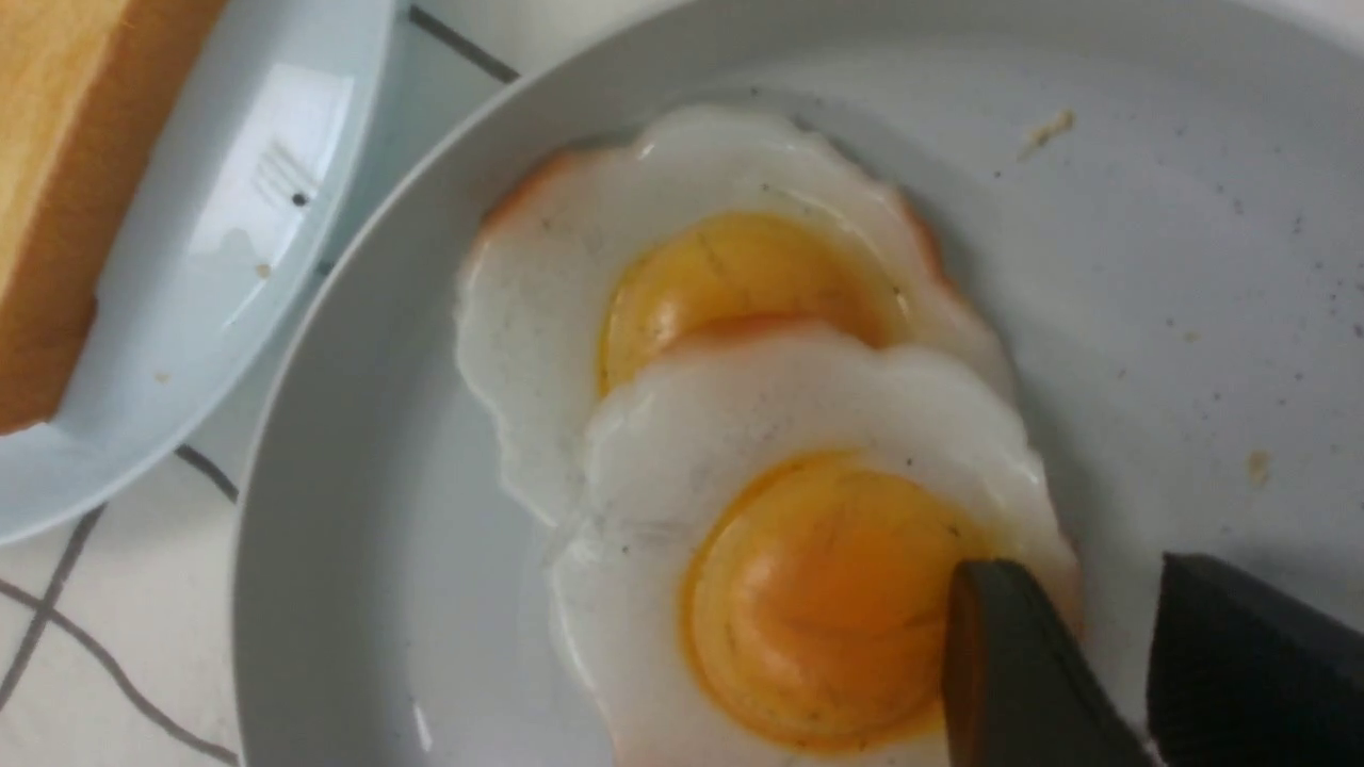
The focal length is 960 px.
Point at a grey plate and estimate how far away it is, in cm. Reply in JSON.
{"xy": [1157, 254], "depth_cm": 13.1}
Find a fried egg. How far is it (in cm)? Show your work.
Pixel: (717, 230)
Edge pixels: (458, 362), (926, 230)
Span in the image = sqrt((926 - 458)^2 + (362 - 230)^2) = 486 px
True span ≈ 7.0 cm
Distance = focal length * true span / span in the image = 960 * 7.0 / 486 = 13.8 cm
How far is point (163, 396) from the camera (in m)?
0.16
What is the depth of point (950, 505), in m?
0.13
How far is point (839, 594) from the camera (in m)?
0.12
